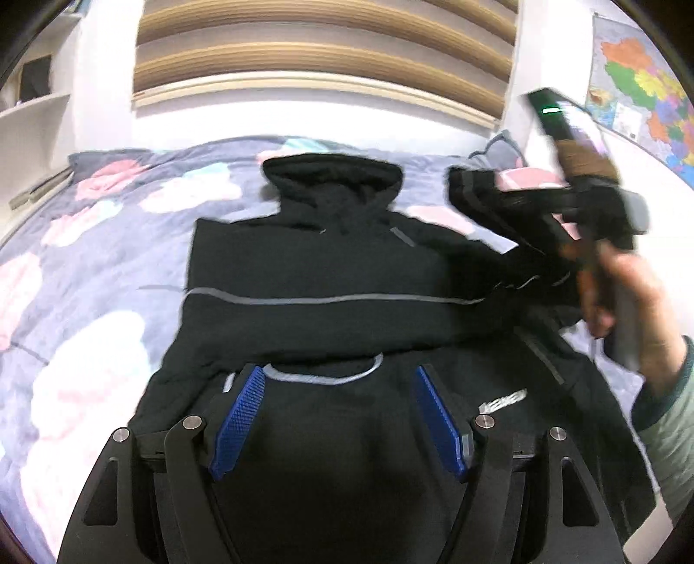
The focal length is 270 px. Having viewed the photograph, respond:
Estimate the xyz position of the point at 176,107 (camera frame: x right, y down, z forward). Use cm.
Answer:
(-54.8, -62.3, 59.2)

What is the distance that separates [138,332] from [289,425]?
203 millimetres

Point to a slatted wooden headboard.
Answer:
[321, 57]

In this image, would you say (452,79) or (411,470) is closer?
(411,470)

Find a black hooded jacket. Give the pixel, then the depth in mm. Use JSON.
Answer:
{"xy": [312, 269], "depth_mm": 311}

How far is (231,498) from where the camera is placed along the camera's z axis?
134 millimetres

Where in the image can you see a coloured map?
[642, 91]

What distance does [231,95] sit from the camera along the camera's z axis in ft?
2.07

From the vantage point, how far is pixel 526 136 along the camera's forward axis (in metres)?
0.73

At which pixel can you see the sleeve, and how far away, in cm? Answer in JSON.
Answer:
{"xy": [477, 195], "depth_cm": 25.6}

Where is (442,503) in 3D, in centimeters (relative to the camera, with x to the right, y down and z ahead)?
(7.5, 15.5, 14.5)

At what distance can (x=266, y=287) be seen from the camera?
0.912ft

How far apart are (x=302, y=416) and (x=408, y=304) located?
0.16 m

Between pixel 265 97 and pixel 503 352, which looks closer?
pixel 503 352

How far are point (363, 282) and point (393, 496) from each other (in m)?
0.23

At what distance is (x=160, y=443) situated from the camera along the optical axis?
61 mm

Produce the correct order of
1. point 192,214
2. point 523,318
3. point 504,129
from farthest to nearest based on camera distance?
point 504,129
point 192,214
point 523,318

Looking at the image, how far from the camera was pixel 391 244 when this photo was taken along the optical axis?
374 millimetres

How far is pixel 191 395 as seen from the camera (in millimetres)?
189

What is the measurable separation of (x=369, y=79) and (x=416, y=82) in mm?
175

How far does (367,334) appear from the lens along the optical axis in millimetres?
251
